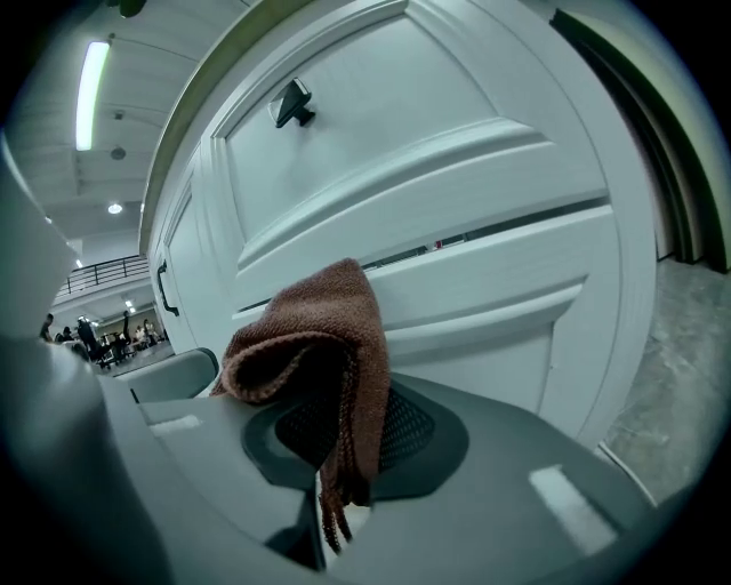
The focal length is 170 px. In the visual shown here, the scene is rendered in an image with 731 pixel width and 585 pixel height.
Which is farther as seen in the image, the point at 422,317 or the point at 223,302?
the point at 223,302

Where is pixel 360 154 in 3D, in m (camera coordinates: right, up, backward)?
(-0.003, 0.074, -0.082)

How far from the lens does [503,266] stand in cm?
6.5

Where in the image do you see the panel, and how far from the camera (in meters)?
(481, 286), 0.070 meters

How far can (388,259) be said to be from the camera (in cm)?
8.5

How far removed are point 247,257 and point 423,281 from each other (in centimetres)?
13.5

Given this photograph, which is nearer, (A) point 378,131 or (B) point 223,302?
(A) point 378,131

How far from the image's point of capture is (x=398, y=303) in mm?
86

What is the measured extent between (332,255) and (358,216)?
0.026 metres

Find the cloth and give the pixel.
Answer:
(322, 366)

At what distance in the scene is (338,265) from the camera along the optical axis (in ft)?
0.322

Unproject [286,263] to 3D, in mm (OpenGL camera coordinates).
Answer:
(-54, 16, -110)

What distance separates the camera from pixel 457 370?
8.8 centimetres

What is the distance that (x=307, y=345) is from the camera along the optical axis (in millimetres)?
77

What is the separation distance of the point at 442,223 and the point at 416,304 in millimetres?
41

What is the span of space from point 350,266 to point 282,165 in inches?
3.54

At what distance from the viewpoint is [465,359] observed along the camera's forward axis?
0.279 feet

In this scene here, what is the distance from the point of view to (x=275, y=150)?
0.326ft

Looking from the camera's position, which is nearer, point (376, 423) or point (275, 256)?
point (376, 423)
